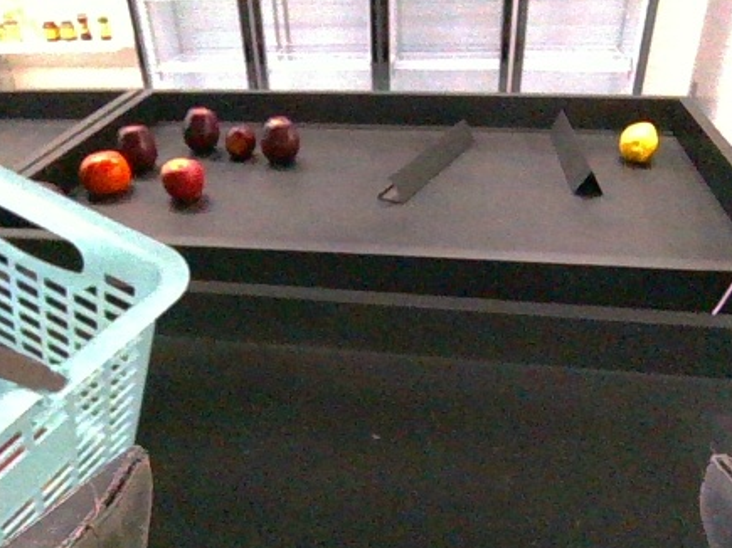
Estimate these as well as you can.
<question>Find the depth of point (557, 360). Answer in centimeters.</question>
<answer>79.5</answer>
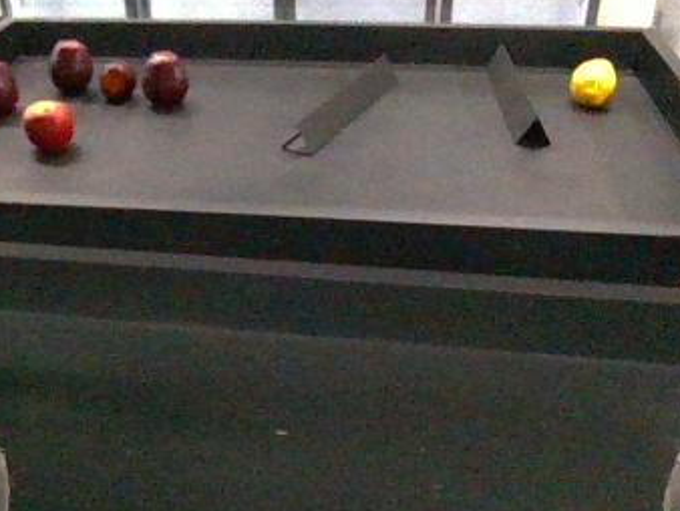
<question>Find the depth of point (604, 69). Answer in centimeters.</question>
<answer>138.4</answer>
